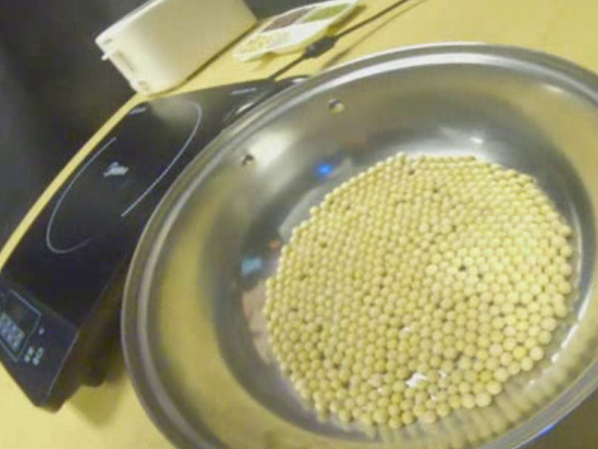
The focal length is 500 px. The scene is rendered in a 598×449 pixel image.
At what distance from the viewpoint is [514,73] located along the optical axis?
22.5cm

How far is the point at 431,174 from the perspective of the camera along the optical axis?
265 mm

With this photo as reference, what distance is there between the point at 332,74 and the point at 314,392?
204 mm

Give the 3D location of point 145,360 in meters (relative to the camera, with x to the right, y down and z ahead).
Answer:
(-0.068, 0.060, 0.192)

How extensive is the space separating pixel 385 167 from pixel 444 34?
0.25 meters

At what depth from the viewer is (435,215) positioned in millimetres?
245

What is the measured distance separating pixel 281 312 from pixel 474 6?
1.441 ft

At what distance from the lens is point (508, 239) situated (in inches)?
8.54

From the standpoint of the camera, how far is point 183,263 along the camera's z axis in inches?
9.60

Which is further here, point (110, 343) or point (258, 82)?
point (258, 82)

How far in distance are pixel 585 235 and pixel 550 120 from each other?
0.231 feet

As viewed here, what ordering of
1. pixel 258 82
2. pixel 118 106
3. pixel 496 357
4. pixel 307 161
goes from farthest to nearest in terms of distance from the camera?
pixel 118 106, pixel 258 82, pixel 307 161, pixel 496 357

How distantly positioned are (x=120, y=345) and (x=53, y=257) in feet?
0.32

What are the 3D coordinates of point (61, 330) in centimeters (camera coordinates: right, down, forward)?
(-15.0, 6.1, 26.8)

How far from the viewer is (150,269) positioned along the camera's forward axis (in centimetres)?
22.9

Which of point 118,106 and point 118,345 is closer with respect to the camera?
point 118,345

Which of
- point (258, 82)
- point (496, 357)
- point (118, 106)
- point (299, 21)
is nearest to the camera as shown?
point (496, 357)

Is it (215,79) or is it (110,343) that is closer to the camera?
(110,343)

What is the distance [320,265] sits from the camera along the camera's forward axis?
254 mm

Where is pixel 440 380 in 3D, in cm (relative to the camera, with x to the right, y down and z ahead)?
(5.8, 7.3, 18.4)

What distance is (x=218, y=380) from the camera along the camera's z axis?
206 mm

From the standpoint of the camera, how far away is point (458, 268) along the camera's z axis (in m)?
0.22

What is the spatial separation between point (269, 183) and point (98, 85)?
71.6cm
